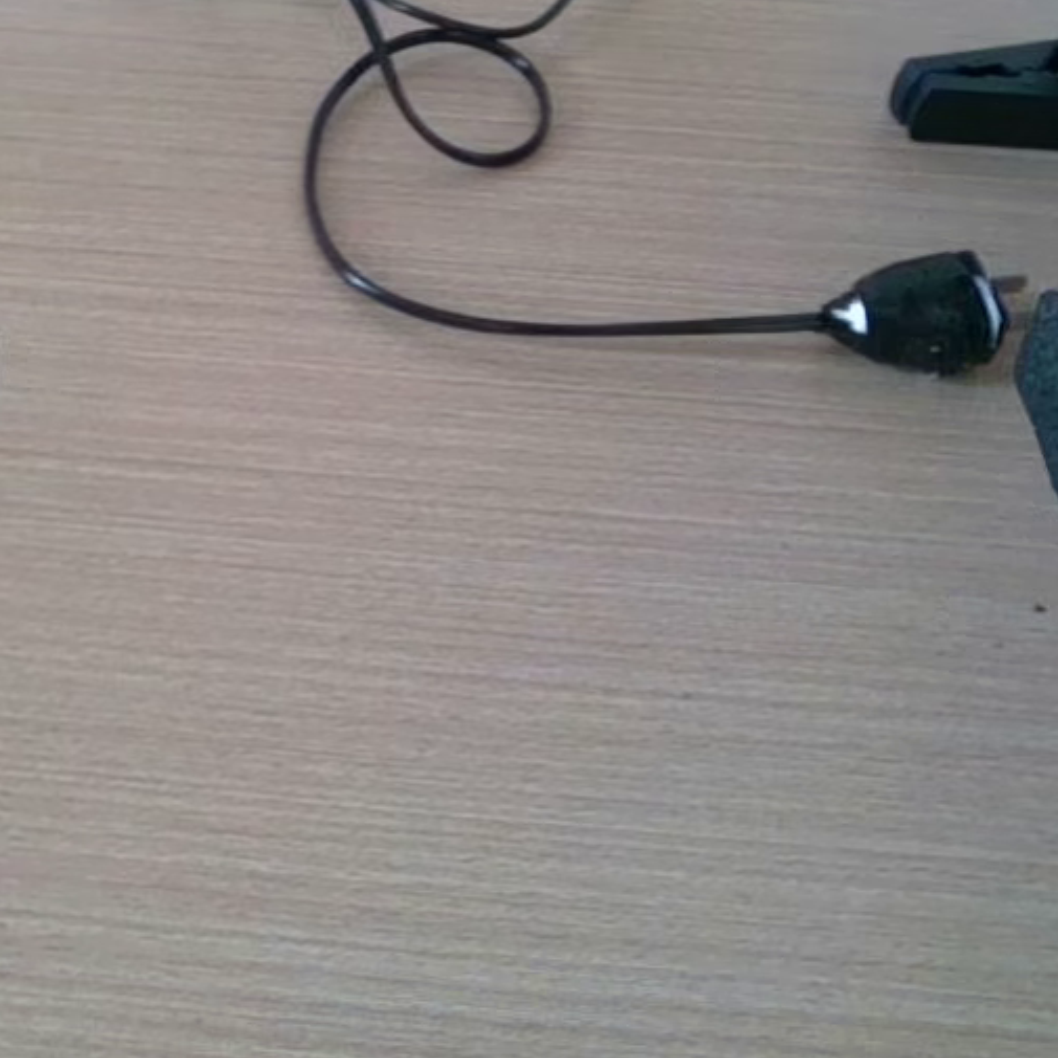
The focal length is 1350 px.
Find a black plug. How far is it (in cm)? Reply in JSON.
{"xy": [922, 315], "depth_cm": 32.7}
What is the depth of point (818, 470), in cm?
32.3
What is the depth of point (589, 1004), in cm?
24.7
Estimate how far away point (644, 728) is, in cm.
28.1
